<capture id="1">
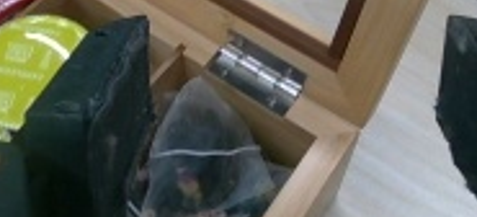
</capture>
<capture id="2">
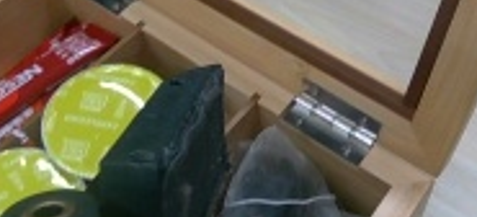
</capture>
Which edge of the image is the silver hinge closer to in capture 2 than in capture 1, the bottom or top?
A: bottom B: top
A

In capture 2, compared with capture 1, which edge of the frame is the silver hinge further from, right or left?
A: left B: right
A

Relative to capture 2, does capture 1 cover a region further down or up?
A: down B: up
A

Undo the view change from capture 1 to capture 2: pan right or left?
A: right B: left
A

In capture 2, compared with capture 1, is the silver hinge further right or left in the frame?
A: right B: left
A

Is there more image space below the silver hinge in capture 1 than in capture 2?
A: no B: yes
B

